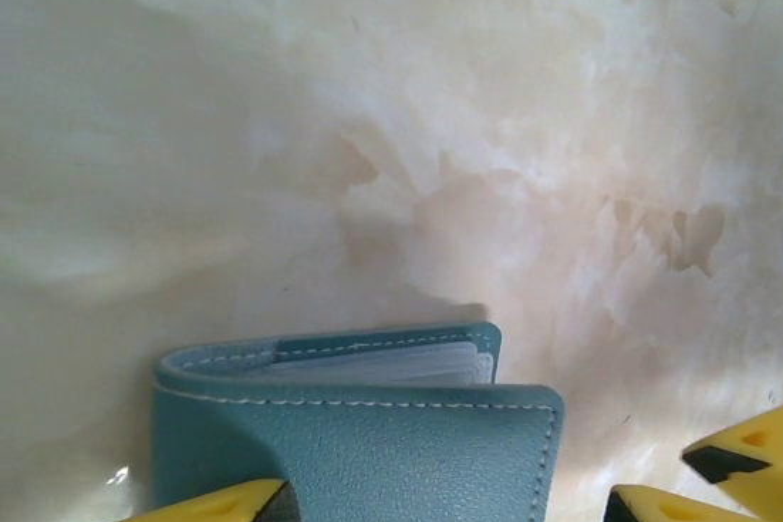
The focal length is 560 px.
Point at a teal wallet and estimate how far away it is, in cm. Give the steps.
Position in the image: (418, 462)
Edges: (152, 482), (549, 482)
Size in the image = 549 − 152 = 397 px
Actual size ≈ 7.3 cm
Distance from the camera = focal length × actual size ÷ size in the image = 560 × 7.3 ÷ 397 = 10.3 cm
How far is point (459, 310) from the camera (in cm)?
14.0
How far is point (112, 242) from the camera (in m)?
0.088
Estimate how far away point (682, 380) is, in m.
0.234
